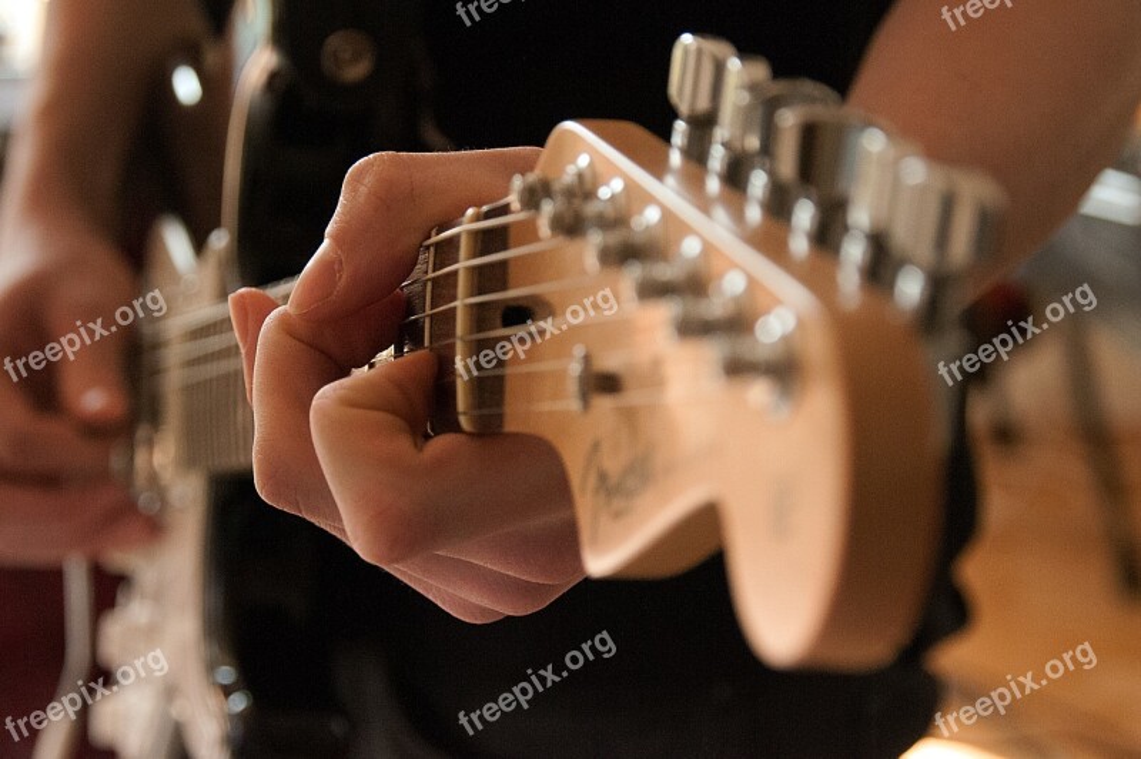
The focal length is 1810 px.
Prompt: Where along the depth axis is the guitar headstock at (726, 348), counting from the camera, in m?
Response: 0.348 m

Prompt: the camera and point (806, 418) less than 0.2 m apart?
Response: no

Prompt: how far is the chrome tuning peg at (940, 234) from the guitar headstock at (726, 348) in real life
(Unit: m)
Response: 0.048 m

